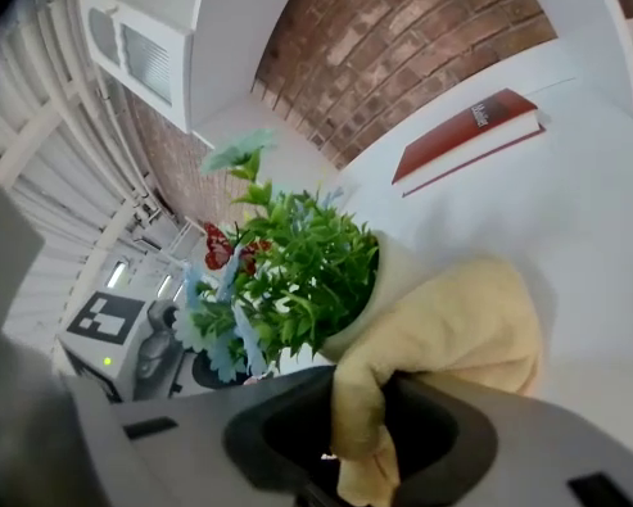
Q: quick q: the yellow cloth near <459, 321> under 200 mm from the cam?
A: yes
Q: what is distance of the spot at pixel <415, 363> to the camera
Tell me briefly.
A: I'd estimate 75 mm.
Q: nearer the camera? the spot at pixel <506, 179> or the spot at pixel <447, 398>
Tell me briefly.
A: The spot at pixel <447, 398> sits closer.
